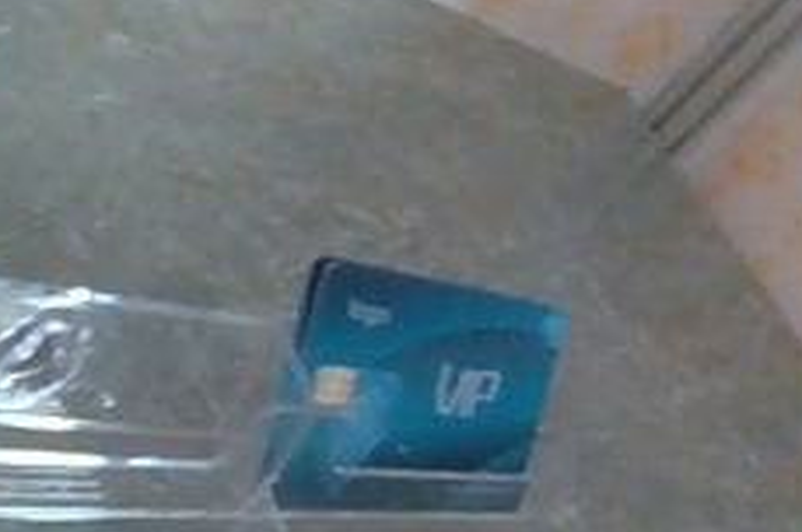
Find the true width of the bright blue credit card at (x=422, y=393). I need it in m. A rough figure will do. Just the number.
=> 0.05
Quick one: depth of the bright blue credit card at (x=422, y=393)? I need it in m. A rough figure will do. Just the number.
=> 0.32
